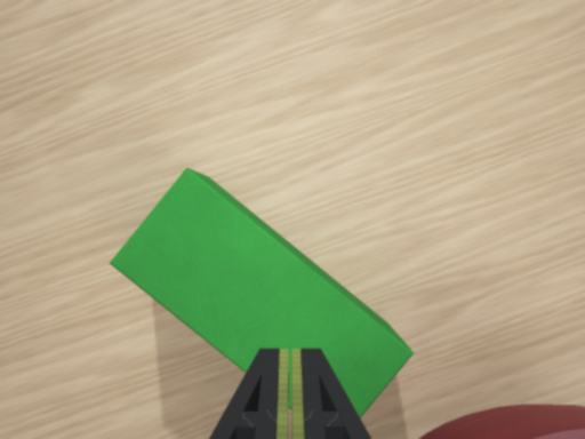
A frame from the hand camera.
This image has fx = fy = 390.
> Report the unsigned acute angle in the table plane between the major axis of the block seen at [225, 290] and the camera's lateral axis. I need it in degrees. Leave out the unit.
39
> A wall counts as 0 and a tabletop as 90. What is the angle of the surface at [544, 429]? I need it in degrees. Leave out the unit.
7
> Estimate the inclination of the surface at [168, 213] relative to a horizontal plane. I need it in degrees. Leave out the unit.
0
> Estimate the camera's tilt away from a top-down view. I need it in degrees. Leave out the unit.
2
